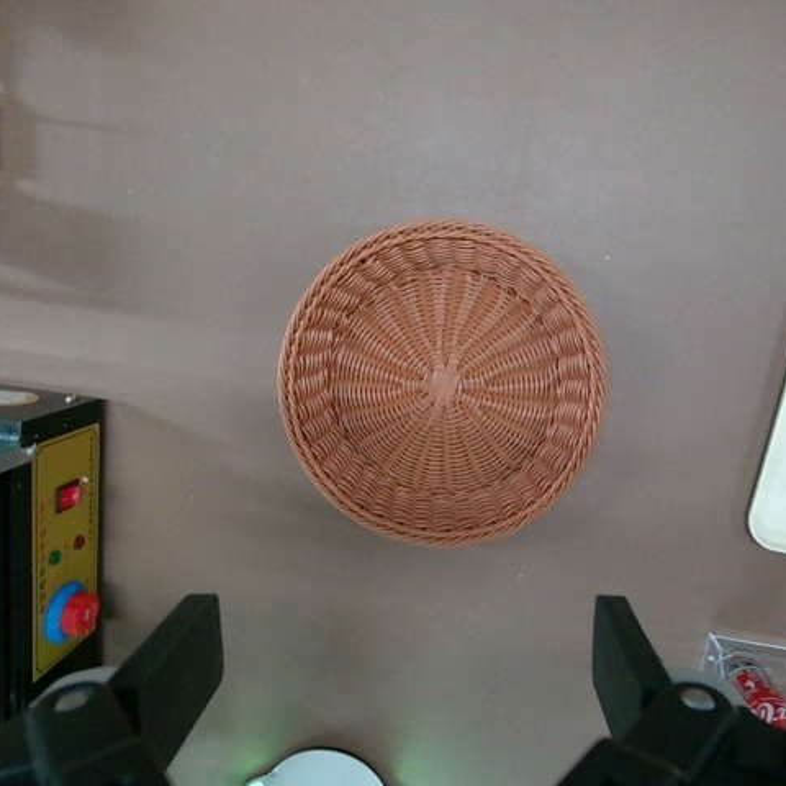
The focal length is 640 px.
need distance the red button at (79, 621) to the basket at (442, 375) 42.3 centimetres.
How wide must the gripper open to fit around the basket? 29.0 centimetres.
